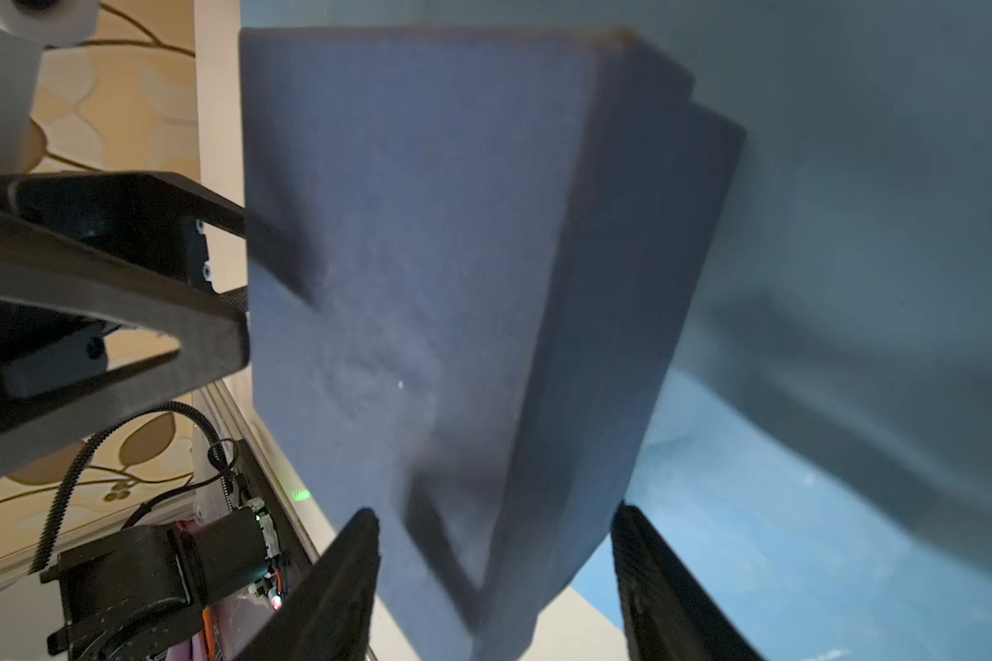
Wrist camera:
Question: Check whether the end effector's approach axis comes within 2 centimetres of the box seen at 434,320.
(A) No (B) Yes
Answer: A

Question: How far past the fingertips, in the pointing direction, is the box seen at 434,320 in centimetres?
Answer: 0.5 centimetres

